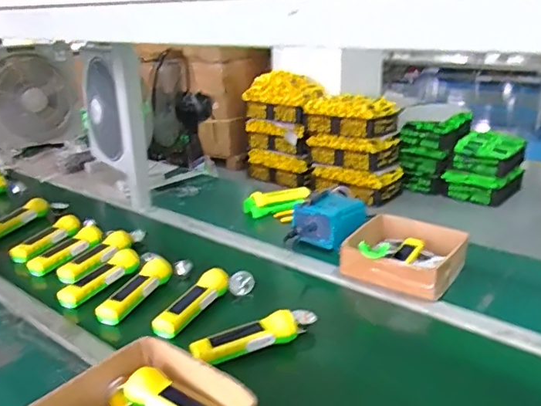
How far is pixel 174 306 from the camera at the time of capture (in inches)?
34.00

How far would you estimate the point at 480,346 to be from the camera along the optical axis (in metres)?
0.910

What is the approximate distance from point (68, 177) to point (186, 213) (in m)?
0.519

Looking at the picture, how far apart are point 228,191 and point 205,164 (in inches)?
17.12

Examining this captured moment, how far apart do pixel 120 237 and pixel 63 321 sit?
29.2 cm

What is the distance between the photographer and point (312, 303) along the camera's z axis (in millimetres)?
1083

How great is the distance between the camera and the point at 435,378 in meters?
0.931

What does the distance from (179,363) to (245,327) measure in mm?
159

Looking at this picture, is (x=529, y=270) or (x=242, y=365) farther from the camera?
(x=529, y=270)

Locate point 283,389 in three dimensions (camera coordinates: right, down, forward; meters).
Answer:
(0.019, 0.273, 0.724)

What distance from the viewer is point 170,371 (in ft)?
2.175

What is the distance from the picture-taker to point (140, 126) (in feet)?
4.761

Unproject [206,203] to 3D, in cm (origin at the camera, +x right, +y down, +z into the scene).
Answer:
(-18.6, 0.1, 144.8)

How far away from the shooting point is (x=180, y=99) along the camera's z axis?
1.972 meters

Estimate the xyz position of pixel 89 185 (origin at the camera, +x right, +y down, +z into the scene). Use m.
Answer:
(-0.611, -0.058, 1.689)

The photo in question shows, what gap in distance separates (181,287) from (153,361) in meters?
0.329

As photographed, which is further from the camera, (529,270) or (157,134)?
(157,134)

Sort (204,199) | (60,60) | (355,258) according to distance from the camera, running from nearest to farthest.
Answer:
1. (355,258)
2. (204,199)
3. (60,60)

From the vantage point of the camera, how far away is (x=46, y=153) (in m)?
1.907

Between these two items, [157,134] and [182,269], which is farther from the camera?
[157,134]

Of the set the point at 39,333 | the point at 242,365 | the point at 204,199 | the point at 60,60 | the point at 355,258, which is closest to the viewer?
the point at 242,365

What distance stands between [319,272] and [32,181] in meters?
1.133

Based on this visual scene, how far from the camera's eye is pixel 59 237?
114.8cm
